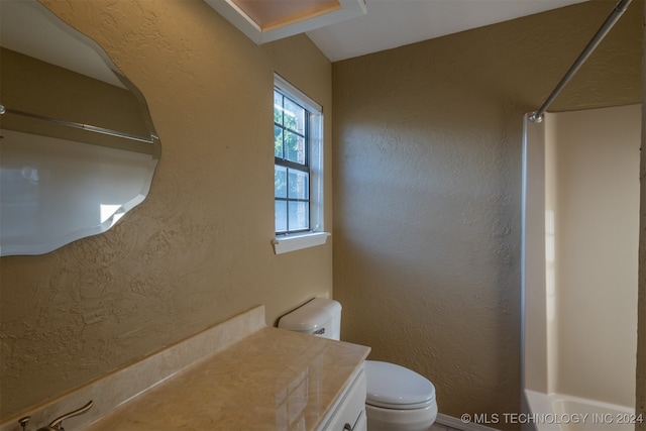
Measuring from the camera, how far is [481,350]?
1687 millimetres

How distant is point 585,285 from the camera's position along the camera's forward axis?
152 centimetres

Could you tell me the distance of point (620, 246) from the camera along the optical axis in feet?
4.81

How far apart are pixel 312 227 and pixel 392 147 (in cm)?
76

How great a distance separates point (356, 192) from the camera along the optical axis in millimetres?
2002

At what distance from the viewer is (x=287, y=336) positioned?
1190 mm

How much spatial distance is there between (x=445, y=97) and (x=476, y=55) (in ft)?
0.96

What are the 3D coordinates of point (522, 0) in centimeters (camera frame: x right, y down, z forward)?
(107, -115, 150)

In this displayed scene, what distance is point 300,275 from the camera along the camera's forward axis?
5.40ft

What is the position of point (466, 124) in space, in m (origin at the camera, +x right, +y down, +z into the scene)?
(0.88, -0.56, 1.71)

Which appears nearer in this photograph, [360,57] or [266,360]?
[266,360]

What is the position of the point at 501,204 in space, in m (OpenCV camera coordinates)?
(1.05, -0.07, 1.64)

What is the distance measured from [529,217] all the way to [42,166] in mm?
2002

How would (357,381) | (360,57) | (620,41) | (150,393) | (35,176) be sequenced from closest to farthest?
(35,176)
(150,393)
(357,381)
(620,41)
(360,57)

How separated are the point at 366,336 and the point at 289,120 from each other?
1.55 metres

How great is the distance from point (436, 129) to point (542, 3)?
32.0 inches

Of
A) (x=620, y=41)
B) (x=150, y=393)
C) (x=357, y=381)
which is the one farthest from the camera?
(x=620, y=41)

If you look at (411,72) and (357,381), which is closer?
(357,381)

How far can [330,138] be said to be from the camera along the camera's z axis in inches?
80.7

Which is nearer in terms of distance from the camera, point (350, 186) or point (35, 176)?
point (35, 176)

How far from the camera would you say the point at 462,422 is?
1.73 m

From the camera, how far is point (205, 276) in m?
1.04

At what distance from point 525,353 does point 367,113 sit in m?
1.74
